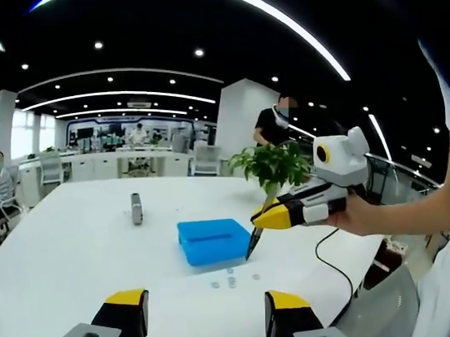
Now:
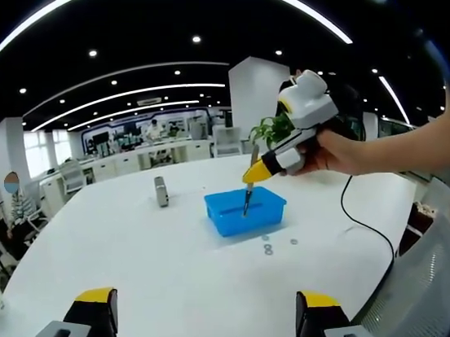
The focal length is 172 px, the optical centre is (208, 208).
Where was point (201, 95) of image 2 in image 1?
[190, 108]
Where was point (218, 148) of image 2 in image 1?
[197, 164]
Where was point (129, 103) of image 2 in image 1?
[119, 103]
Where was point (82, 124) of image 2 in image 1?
[71, 115]
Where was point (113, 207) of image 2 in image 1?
[88, 215]
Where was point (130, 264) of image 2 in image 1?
[102, 281]
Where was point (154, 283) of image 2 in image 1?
hidden
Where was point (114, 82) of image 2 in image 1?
[110, 79]
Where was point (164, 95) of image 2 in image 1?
[154, 101]
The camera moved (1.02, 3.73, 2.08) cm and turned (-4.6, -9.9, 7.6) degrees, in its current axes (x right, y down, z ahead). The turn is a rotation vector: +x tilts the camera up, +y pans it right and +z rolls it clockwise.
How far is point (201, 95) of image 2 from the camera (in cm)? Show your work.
In image 1: (190, 108)
Lens distortion: too large to triangulate
Depth by eye ≈ 462.7 cm
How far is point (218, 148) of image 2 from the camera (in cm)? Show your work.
In image 1: (197, 164)
Lens distortion: small
With the camera's turn undone = (197, 164) rotated by (4.6, 9.9, -7.6) degrees = (220, 149)
Shift in x = 220 - 218 = 2 px, too small to triangulate
Depth by eye ≈ 275.5 cm
